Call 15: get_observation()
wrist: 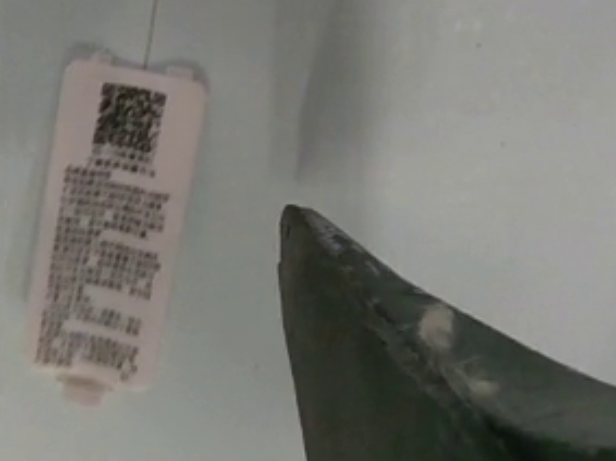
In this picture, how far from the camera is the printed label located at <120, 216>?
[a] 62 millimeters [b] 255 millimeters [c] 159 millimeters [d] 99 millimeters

c

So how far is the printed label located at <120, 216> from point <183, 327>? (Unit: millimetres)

24 millimeters.

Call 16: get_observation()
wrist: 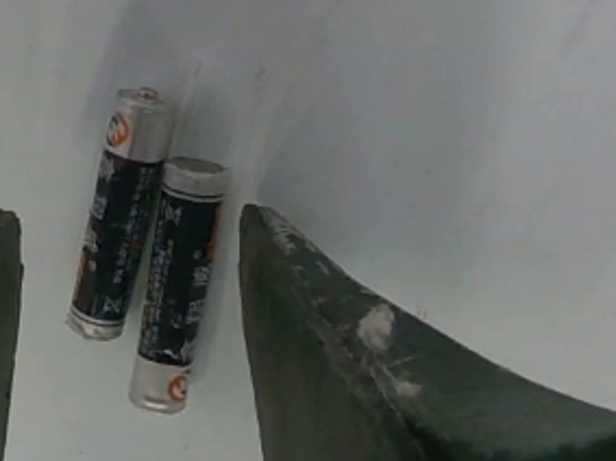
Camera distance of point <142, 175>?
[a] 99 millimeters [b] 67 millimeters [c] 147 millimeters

c

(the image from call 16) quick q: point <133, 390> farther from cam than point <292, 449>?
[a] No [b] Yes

b

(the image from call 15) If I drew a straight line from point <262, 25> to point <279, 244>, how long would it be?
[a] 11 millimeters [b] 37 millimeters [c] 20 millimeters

b

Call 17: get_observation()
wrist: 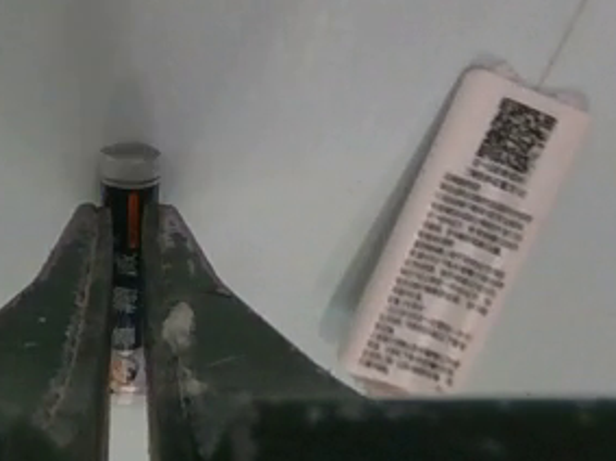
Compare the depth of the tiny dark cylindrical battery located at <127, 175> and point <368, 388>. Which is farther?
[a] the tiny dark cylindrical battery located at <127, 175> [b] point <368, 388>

b

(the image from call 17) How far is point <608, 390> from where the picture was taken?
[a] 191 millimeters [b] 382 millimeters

a

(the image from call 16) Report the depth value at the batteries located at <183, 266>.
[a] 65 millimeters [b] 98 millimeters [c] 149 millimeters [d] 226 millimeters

c

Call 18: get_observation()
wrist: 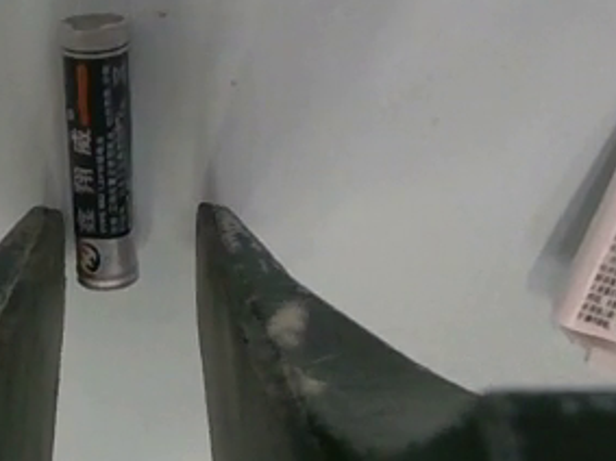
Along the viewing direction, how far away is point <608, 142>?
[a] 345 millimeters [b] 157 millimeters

b

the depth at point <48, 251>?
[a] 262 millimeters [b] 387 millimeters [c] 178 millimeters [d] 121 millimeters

d

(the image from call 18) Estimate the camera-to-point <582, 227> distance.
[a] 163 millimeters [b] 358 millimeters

a

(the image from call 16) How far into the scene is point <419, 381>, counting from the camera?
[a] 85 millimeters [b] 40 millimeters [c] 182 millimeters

a

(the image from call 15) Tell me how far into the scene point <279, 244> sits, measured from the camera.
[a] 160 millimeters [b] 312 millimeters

a

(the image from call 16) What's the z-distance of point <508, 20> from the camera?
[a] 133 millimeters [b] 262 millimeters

a

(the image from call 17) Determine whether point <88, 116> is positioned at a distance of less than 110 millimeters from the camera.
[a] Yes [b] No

b

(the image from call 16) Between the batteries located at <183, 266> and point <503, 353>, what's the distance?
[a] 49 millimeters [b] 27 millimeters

a

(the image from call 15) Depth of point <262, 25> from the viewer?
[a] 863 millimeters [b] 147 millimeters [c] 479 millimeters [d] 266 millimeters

b

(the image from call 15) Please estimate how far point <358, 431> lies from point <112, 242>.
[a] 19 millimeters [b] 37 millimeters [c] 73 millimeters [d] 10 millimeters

c

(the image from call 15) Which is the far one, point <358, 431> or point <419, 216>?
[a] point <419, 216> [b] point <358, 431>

a

